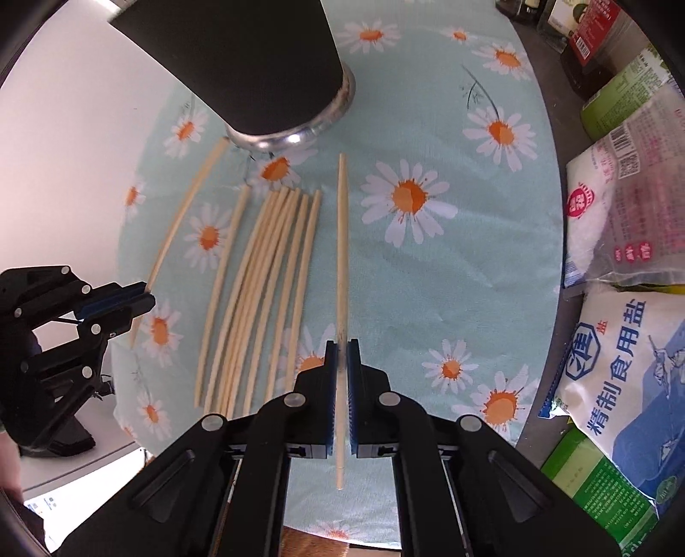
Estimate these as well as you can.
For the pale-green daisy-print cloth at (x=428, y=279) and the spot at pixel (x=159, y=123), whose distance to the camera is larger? the spot at pixel (x=159, y=123)
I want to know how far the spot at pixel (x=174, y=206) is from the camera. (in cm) 20.3 centimeters
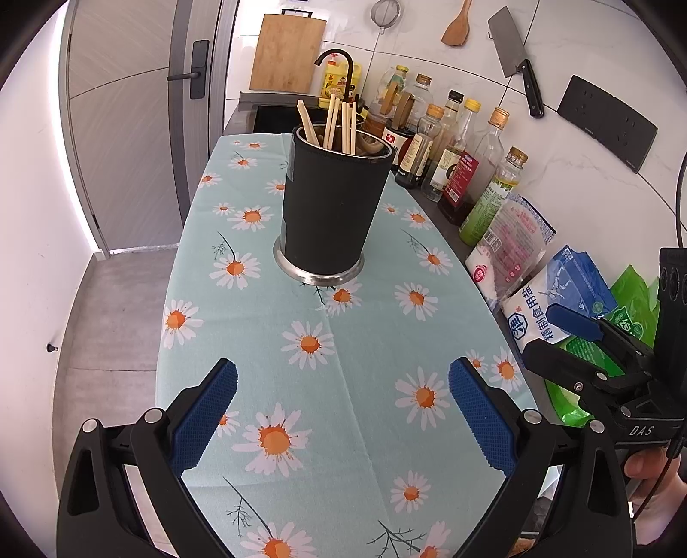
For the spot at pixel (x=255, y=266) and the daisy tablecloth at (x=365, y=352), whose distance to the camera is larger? the spot at pixel (x=255, y=266)
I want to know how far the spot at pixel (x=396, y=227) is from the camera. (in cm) 44.0 centimeters
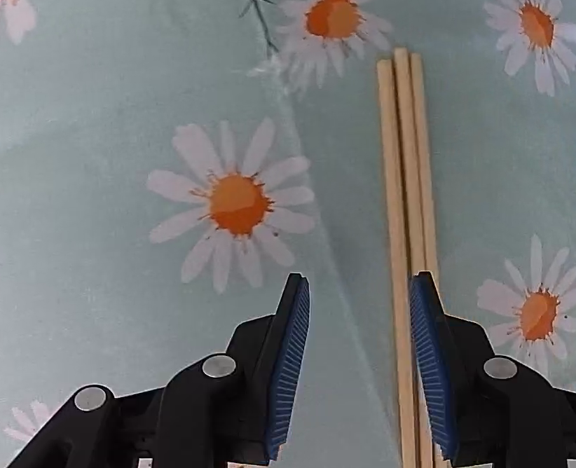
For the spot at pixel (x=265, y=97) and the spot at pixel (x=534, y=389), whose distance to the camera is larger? the spot at pixel (x=265, y=97)
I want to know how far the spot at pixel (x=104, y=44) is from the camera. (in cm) 13.1 centimeters
